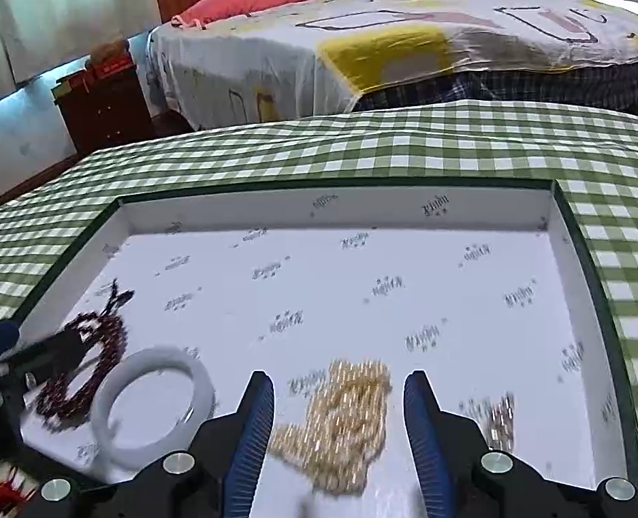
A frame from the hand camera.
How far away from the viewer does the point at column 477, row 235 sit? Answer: 24.8 cm
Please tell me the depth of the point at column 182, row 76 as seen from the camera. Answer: 136.0 cm
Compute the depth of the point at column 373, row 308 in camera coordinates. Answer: 21.8 cm
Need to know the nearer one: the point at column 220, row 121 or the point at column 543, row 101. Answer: the point at column 543, row 101
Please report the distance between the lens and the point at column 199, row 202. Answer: 30.0 cm
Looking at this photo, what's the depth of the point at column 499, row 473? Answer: 6.8 cm
